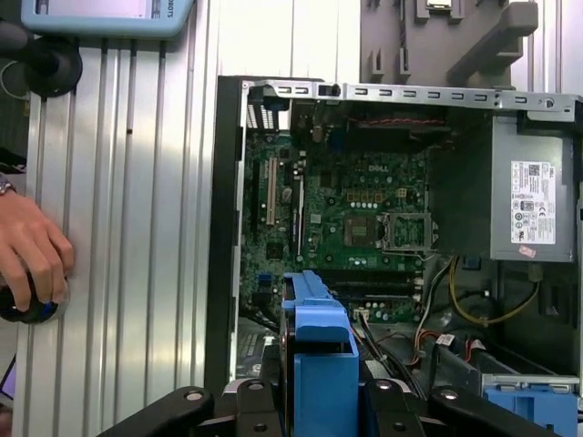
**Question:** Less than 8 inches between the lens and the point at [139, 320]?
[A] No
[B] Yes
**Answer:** [A] No

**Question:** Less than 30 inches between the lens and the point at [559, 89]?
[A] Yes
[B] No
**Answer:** [A] Yes

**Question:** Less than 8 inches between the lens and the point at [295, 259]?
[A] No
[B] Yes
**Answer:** [A] No

